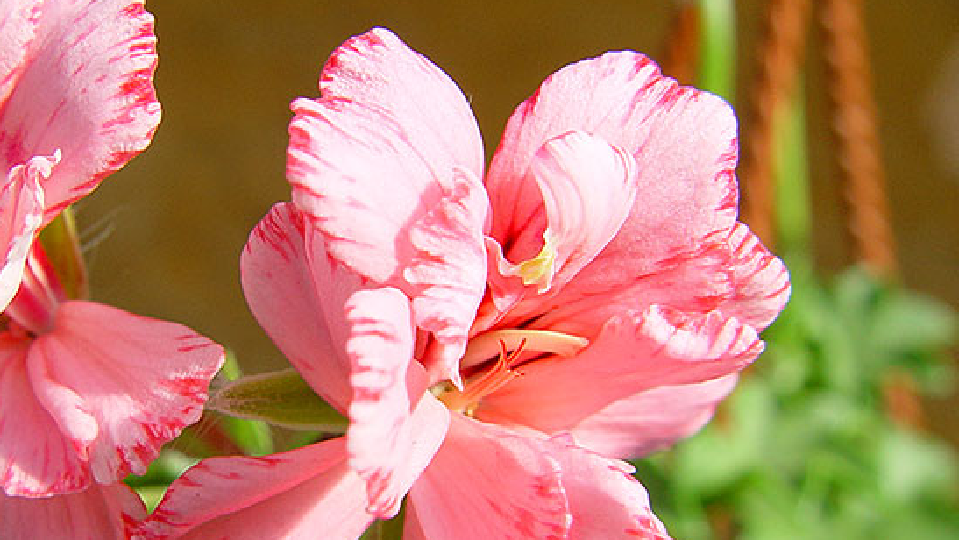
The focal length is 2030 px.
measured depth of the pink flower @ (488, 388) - 15 centimetres
